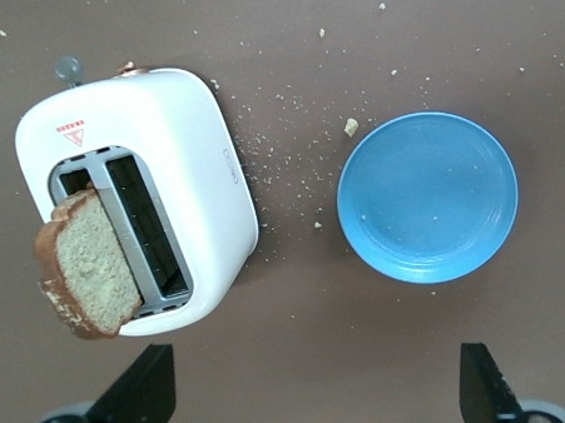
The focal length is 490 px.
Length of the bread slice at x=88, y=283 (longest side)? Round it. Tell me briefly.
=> The object referred to as the bread slice at x=88, y=283 is roughly 11cm long.
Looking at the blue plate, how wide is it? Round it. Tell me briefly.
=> Edge to edge, the blue plate spans 20cm.
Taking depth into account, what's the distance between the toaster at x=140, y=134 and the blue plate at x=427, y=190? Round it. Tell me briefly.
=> The estimated distance from the blue plate at x=427, y=190 to the toaster at x=140, y=134 is 31cm.
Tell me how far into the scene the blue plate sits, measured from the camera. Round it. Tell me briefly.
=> The range from the camera to the blue plate is 55cm.
